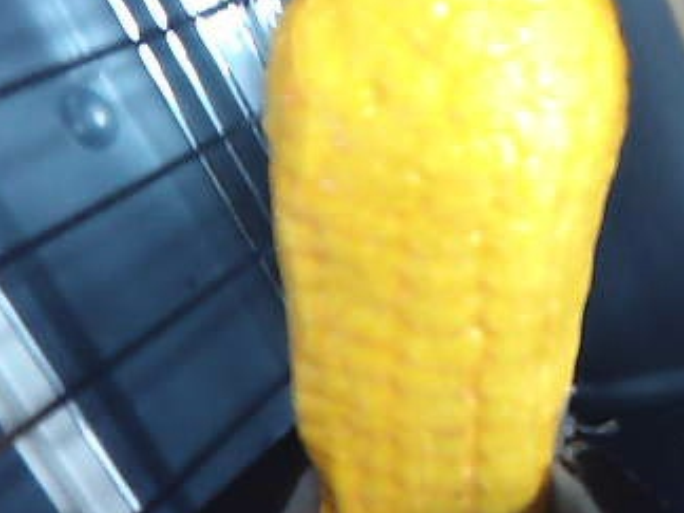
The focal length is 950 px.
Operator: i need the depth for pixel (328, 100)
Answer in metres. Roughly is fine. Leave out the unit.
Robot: 0.09
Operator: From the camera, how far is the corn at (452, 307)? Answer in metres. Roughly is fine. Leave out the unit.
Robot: 0.09
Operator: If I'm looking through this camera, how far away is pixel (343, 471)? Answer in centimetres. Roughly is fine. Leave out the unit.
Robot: 11
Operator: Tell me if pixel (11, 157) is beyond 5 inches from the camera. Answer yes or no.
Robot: Yes.
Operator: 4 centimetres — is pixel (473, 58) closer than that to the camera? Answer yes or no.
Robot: No.
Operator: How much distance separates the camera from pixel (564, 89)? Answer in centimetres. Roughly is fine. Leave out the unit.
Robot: 9
